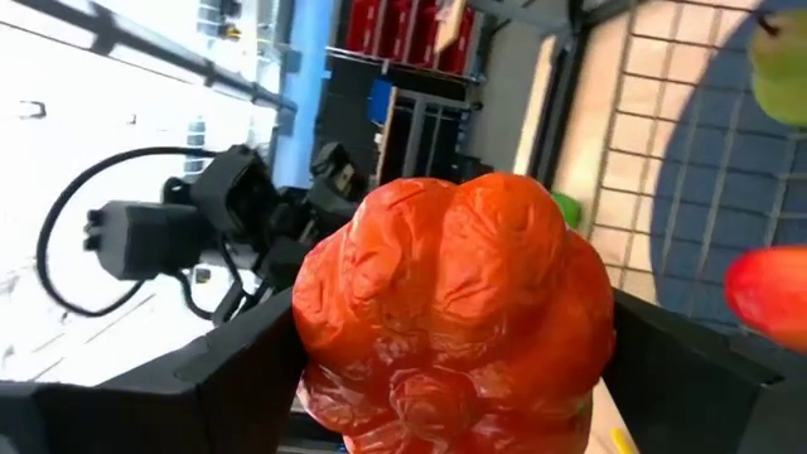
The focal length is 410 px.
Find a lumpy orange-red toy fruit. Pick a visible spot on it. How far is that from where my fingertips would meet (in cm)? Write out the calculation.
Where the fingertips would meet: pixel (444, 298), depth ≈ 10.9 cm
Lumpy orange-red toy fruit: pixel (454, 303), depth ≈ 7.6 cm
Forward = object depth - fingertip depth = 7.6 - 10.9 = -3.3 cm
Right of the fingertips ≈ -0.1 cm
Down from the fingertips ≈ -0.5 cm
Distance = sqrt(forward^2 + right^2 + down^2) = sqrt((-3.3)^2 + (-0.1)^2 + (-0.5)^2) = 3.3 cm
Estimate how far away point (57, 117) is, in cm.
249.7
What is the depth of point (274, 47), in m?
4.12
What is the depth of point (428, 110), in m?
4.19
